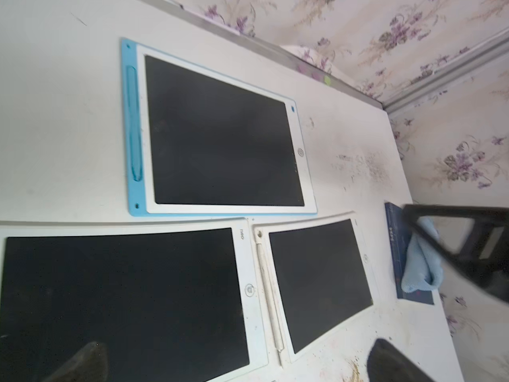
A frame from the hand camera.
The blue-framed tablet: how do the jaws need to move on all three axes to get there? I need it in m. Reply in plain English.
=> The hand-frame displacement from the fingertips to the blue-framed tablet is 0.023 metres left, 0.007 metres up and 0.285 metres forward.
